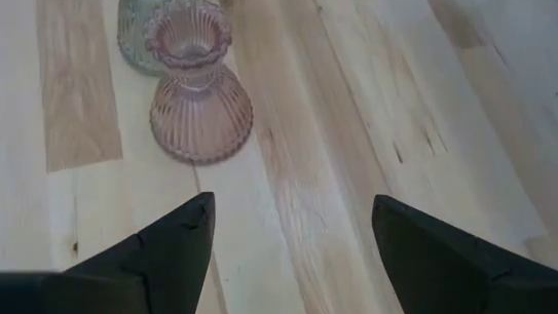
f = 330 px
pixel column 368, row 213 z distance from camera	22 cm
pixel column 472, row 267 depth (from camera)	7 cm
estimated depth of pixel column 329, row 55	26 cm
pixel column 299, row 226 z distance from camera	21 cm
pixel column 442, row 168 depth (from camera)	24 cm
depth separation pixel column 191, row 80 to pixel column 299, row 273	5 cm
